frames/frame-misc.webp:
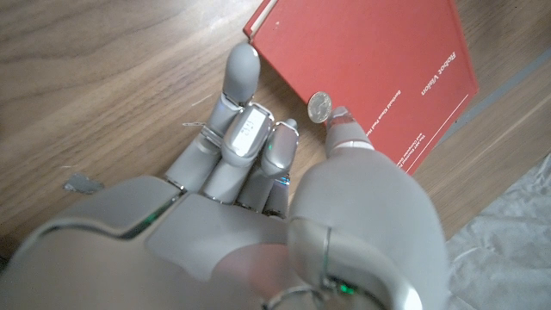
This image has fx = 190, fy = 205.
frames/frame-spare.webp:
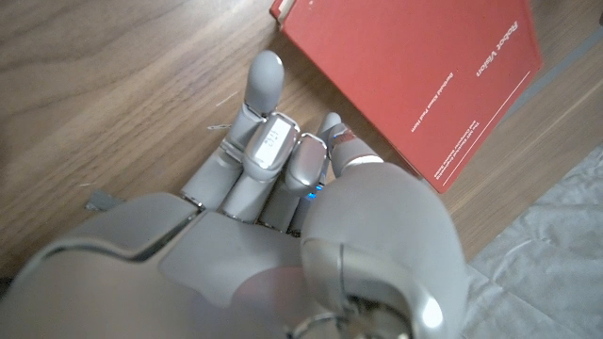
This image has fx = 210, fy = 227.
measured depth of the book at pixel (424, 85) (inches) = 6.7
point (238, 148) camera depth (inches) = 3.9
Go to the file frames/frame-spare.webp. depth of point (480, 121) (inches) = 8.4
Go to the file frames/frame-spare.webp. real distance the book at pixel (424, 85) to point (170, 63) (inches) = 7.5
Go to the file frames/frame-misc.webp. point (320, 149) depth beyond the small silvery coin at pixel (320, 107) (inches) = 2.4
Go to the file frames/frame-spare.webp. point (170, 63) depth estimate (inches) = 5.4
